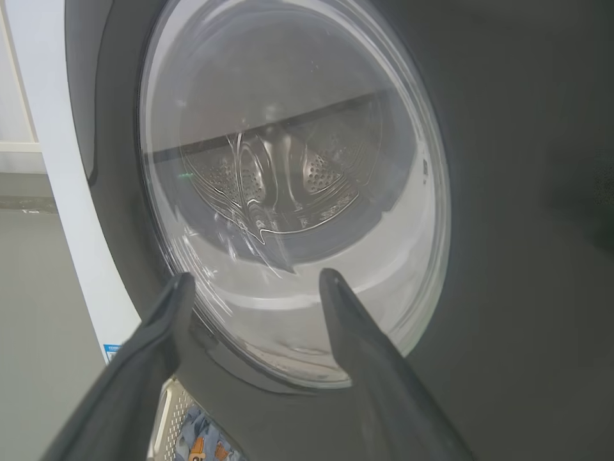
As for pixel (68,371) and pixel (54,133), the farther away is pixel (68,371).
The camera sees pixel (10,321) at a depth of 62.2 cm.
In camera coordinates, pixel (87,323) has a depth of 65.5 cm.
